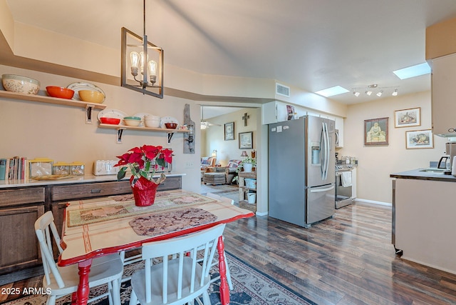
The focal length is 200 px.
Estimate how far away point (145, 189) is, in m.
1.575
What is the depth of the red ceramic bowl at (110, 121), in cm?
264.8
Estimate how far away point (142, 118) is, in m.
3.029
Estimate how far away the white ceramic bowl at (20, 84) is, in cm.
209.2
